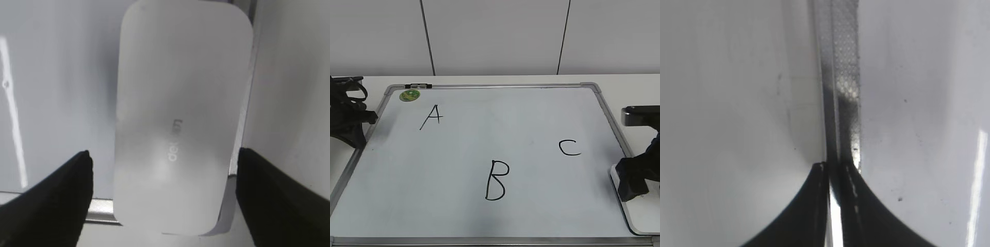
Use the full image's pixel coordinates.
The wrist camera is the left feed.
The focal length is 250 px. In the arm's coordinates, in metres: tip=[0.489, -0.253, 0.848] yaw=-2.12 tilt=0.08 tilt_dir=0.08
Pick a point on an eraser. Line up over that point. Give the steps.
Eraser: pixel (180, 118)
Going straight down, the gripper lands at: (164, 147)
Offset right in the image ≈ 0.009 m
Offset up in the image ≈ 0.016 m
Image right, in the arm's axes = (cos(yaw), sin(yaw)) = (cos(-2.12), sin(-2.12)) = (-0.522, -0.853)
Image up, in the arm's axes = (-sin(yaw), cos(yaw)) = (0.853, -0.522)
Move = offset right · image right + offset up · image up = 0.009 · (-0.522, -0.853) + 0.016 · (0.853, -0.522) = (0.009, -0.016) m
Goal = tip + move = (0.489, -0.253) + (0.009, -0.016) = (0.498, -0.269) m
Length of the move = √(0.009² + (-0.016)²) = 0.018 m
Lined up before moving (within 0.02 m)? 0.018 < 0.02, so yes
